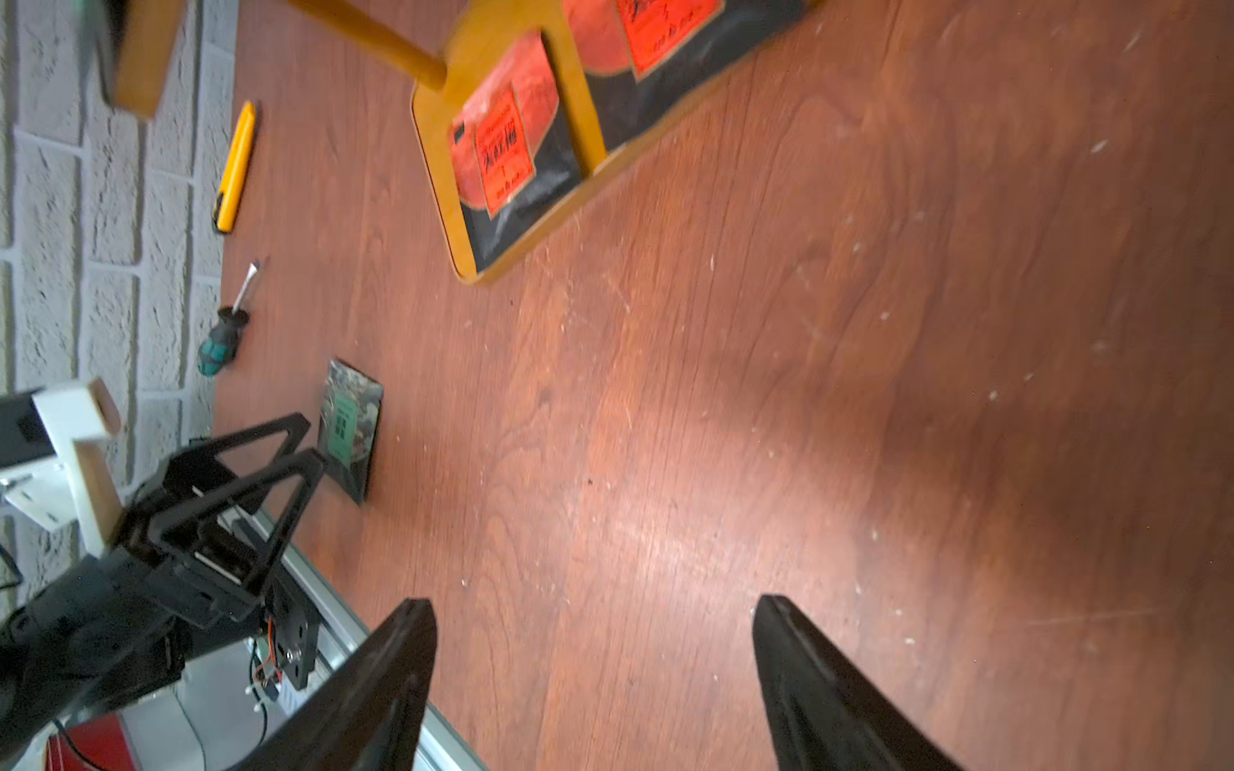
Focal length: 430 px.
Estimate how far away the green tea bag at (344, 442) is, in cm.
32.2
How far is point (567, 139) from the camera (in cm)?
19.2
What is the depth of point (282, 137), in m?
0.416
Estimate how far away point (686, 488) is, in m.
0.179
